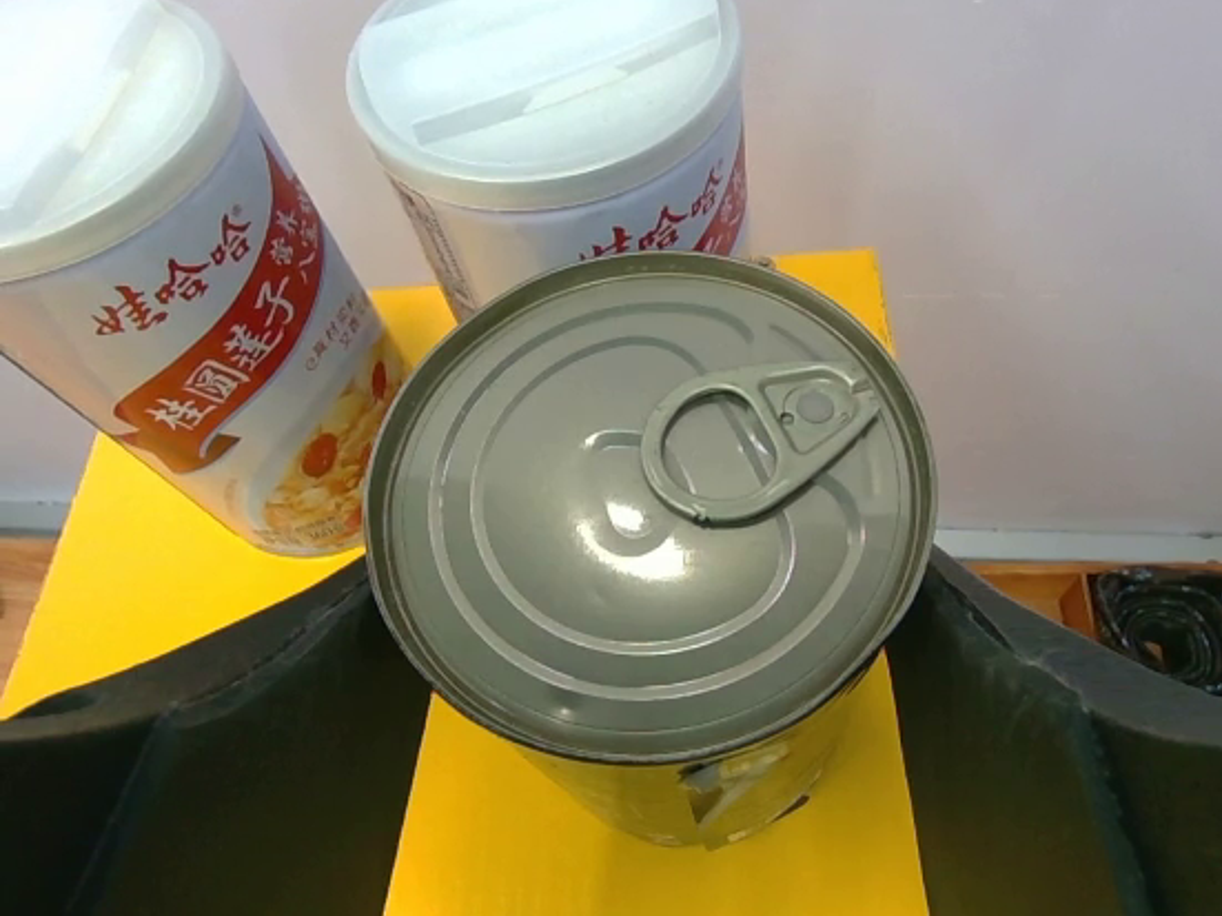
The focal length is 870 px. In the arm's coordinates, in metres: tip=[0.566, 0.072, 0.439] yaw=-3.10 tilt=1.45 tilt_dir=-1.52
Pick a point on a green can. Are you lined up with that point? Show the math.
Green can: at (653, 484)
Where the gripper would land if it went straight down: (665, 548)
Error right in the picture ~ 0.004 m
Error up in the picture ~ -0.011 m (as if seen from straight overhead; perspective puts the point's pixel above the landing spot)
Picture right, in the arm's axes = (cos(yaw), sin(yaw)) = (cos(-3.10), sin(-3.10)) = (-0.999, -0.042)
Picture up, in the arm's axes = (-sin(yaw), cos(yaw)) = (0.042, -0.999)
Move = error right * picture right + error up * picture up = 0.004 * (-0.999, -0.042) + (-0.011) * (0.042, -0.999) = (-0.004, 0.011) m
Target = tip + move = (0.566, 0.072) + (-0.004, 0.011) = (0.562, 0.083) m
Length of the move = sqrt((-0.004)**2 + 0.011**2) = 0.012 m
Lined up (within 0.02 m)? 0.012 < 0.02, so yes
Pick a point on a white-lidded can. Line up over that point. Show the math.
White-lidded can: at (544, 87)
Where the gripper would land if it went straight down: (665, 548)
Error right in the picture ~ -0.015 m
Error up in the picture ~ 0.054 m
Picture right, in the arm's axes = (cos(yaw), sin(yaw)) = (cos(-3.10), sin(-3.10)) = (-0.999, -0.042)
Picture up, in the arm's axes = (-sin(yaw), cos(yaw)) = (0.042, -0.999)
Move = error right * picture right + error up * picture up = -0.015 * (-0.999, -0.042) + 0.054 * (0.042, -0.999) = (0.017, -0.053) m
Target = tip + move = (0.566, 0.072) + (0.017, -0.053) = (0.583, 0.019) m
Length of the move = sqrt(0.017**2 + (-0.053)**2) = 0.056 m
Lined up before the move (within 0.02 m)? 0.056 >= 0.02, so no
